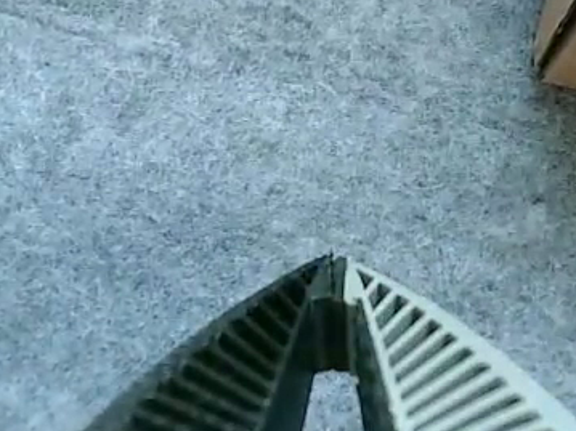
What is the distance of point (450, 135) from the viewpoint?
0.173 metres

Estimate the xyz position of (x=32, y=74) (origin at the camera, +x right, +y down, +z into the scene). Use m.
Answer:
(-0.060, -0.033, 0.177)

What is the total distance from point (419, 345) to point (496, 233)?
70 millimetres

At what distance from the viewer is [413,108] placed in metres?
0.175

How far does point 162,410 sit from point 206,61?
0.103 meters

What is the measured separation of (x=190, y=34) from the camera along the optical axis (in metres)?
0.179

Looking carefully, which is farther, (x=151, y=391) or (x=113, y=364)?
(x=113, y=364)

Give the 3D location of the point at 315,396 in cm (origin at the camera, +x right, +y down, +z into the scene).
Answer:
(0.6, 3.9, 15.9)

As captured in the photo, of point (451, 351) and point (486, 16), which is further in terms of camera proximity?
point (486, 16)

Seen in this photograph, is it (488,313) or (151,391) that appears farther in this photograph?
(488,313)

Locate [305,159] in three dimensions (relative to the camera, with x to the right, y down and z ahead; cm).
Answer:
(0.4, -1.3, 17.1)

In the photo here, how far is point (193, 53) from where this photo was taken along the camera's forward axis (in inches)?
7.01

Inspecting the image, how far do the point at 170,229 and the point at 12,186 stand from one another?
0.036m

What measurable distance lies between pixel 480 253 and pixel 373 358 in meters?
0.070

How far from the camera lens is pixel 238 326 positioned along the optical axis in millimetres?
113

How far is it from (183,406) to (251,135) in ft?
0.289

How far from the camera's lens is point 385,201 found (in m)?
0.169

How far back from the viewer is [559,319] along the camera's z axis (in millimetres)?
163

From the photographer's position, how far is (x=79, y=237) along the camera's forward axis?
0.548 feet

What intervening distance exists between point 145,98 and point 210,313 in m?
0.053

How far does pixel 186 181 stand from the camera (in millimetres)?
170
